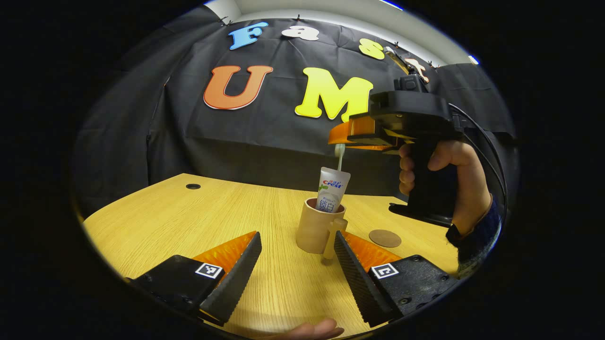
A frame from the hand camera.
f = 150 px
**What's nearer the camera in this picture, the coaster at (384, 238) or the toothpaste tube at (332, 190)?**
the toothpaste tube

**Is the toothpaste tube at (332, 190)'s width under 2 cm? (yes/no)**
no

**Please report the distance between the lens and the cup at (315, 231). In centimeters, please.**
about 22.1 cm

